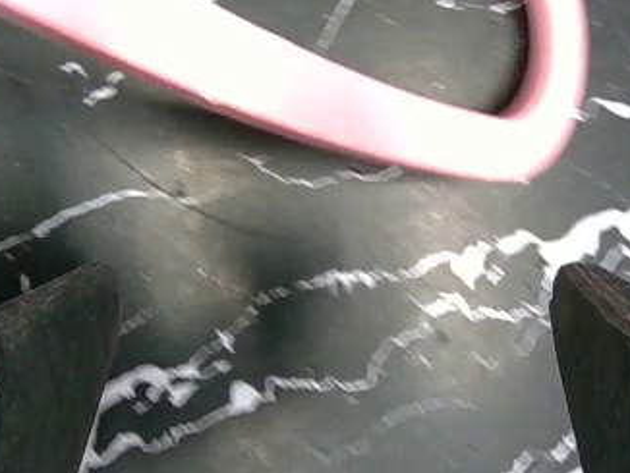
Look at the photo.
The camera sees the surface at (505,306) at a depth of 0.212 m.
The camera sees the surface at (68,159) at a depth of 0.176 m.
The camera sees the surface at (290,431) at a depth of 0.196 m.
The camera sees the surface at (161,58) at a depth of 0.120 m.
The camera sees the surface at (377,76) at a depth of 0.196 m.
